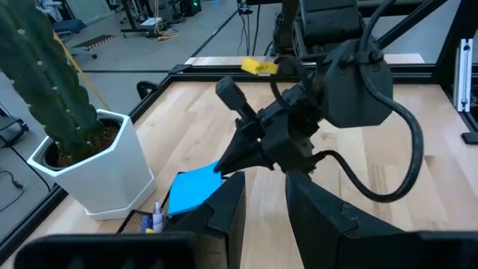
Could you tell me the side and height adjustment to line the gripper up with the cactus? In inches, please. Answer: left: 9.3 in, up: 1.4 in
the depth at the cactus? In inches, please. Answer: ~10.4 in
